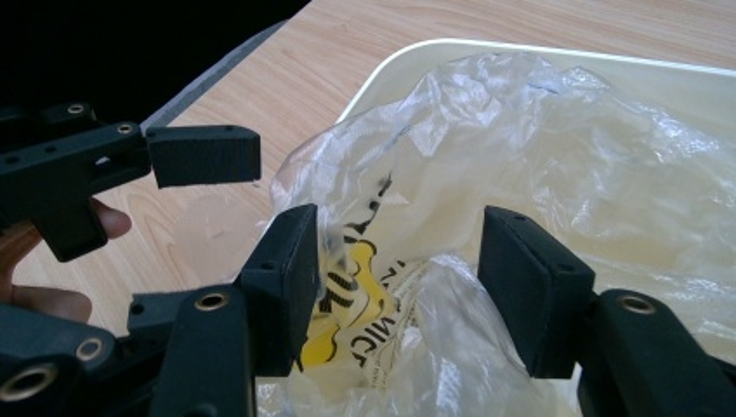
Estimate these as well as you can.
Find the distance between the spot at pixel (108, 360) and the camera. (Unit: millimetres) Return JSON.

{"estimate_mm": 66}

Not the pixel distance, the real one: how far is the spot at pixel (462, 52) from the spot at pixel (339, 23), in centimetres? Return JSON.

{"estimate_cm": 30.9}

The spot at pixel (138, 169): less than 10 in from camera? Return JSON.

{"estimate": true}

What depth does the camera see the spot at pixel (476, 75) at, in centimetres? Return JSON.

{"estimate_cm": 14.3}

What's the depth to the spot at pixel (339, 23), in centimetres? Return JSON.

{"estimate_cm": 41.9}

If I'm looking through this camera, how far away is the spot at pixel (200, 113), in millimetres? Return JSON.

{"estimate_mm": 401}

